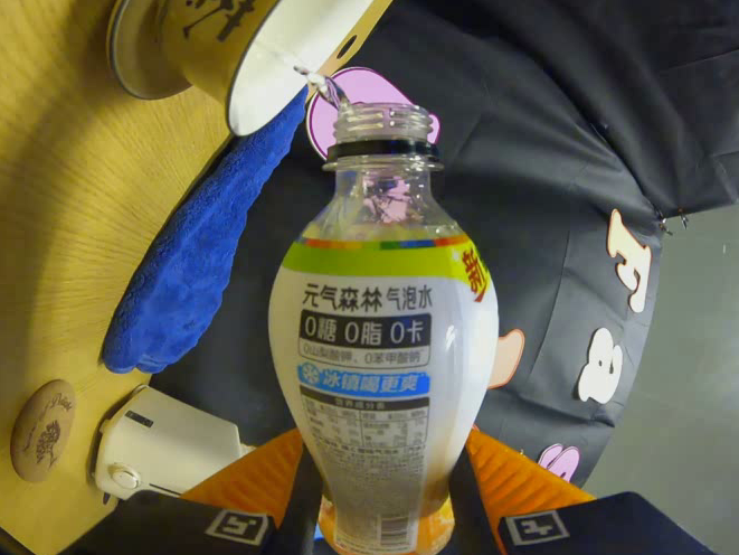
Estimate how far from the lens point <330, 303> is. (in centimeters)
Estimated at 7.3cm.
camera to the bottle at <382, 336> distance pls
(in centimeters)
7.1cm.
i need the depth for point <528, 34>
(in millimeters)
617mm or so.
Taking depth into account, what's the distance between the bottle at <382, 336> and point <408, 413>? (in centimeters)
2.2cm
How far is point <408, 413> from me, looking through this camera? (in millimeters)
Roughly 75mm.
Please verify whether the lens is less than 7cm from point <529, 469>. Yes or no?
no
